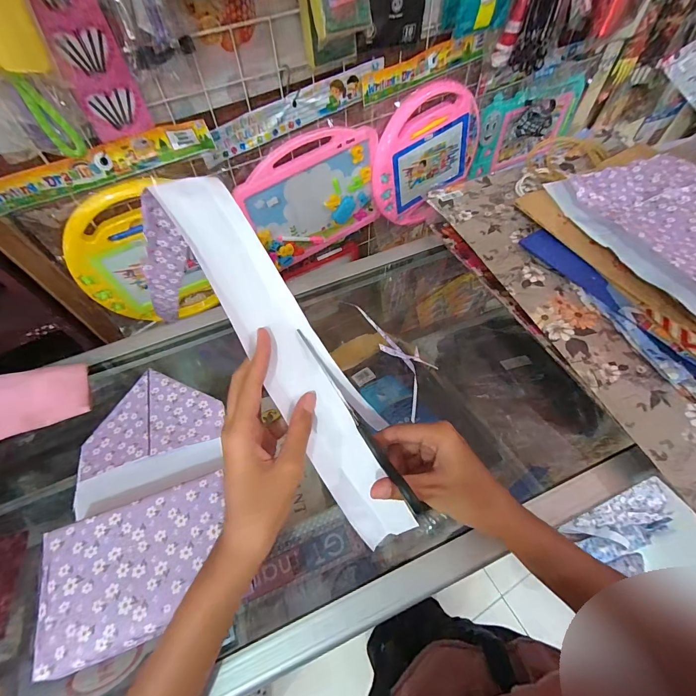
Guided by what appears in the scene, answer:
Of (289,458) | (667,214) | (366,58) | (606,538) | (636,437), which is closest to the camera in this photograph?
(289,458)

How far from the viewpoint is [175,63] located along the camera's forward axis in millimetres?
465

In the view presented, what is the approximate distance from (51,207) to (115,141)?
0.453 ft

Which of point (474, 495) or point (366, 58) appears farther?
point (366, 58)

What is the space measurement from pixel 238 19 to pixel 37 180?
343mm

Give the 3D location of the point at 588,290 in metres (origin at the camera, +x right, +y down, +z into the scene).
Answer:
(0.278, -0.066, 0.407)

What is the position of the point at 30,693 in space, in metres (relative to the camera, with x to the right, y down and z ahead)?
(-0.320, 0.347, 0.354)

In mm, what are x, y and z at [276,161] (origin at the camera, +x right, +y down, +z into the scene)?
(-123, -322, 608)

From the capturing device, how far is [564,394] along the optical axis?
47.6cm

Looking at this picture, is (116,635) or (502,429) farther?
(502,429)

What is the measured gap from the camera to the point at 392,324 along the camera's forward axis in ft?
3.606

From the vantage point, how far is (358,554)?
0.432 m

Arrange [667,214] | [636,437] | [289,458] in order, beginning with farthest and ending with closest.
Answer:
[667,214] > [636,437] > [289,458]

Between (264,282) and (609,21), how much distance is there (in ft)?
2.890

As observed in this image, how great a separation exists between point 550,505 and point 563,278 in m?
0.258

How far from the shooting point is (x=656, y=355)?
0.357 m

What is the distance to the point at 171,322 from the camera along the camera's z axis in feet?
1.641

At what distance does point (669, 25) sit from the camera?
113.1 cm

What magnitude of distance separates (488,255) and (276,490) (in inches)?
14.91

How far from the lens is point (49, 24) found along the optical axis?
379 millimetres

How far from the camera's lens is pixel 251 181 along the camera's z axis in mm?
603

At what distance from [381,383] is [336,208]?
398 mm

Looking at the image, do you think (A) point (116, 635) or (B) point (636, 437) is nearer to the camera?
(A) point (116, 635)
